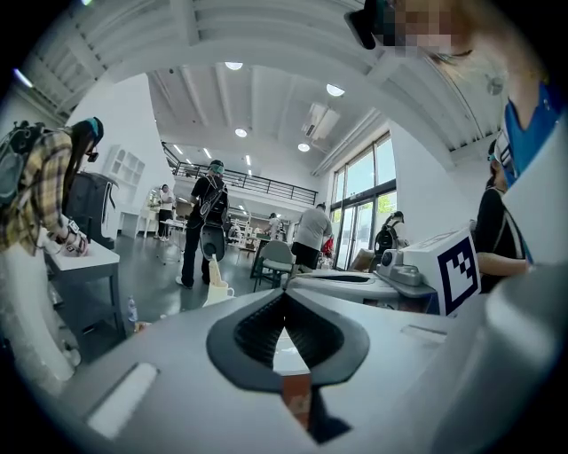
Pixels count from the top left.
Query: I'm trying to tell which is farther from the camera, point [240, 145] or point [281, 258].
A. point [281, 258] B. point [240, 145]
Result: B
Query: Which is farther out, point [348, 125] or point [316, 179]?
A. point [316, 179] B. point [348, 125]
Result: A
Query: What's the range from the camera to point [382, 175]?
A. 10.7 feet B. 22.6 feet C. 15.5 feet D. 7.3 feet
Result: A
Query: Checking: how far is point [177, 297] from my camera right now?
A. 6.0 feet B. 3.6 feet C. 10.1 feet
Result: B
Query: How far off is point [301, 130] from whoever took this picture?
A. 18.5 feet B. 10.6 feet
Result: A
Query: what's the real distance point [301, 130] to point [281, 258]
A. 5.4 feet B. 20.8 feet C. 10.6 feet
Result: B
